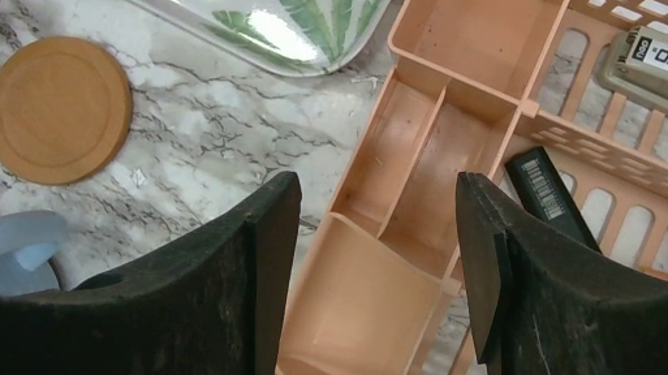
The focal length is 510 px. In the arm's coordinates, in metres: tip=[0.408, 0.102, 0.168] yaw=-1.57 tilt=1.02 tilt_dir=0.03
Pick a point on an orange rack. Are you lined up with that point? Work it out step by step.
Orange rack: at (490, 25)
Spot straight below the gripper: (397, 185)
Error right in the picture ≈ 0.055 m
Error up in the picture ≈ 0.094 m
Picture right, in the arm's axes = (cos(yaw), sin(yaw)) = (cos(-1.57), sin(-1.57)) = (0.001, -1.000)
Picture up, in the arm's axes = (-sin(yaw), cos(yaw)) = (1.000, 0.001)
Move = error right × picture right + error up × picture up = 0.055 × (0.001, -1.000) + 0.094 × (1.000, 0.001) = (0.094, -0.055) m
Goal = tip + move = (0.408, 0.102) + (0.094, -0.055) = (0.502, 0.047) m
Distance to move = √(0.094² + (-0.055)²) = 0.109 m
Lined up (within 0.02 m)? 0.109 ≥ 0.02, so no
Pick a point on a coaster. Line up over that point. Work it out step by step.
Coaster: at (57, 110)
Spot straight below the gripper: (397, 185)
Error right in the picture ≈ -0.205 m
Error up in the picture ≈ 0.046 m
Picture right, in the arm's axes = (cos(yaw), sin(yaw)) = (cos(-1.57), sin(-1.57)) = (0.001, -1.000)
Picture up, in the arm's axes = (-sin(yaw), cos(yaw)) = (1.000, 0.001)
Move = error right × picture right + error up × picture up = -0.205 × (0.001, -1.000) + 0.046 × (1.000, 0.001) = (0.046, 0.205) m
Goal = tip + move = (0.408, 0.102) + (0.046, 0.205) = (0.454, 0.307) m
Distance to move = √(0.046² + 0.205²) = 0.210 m
Lined up already (within 0.02 m)? 0.210 ≥ 0.02, so no
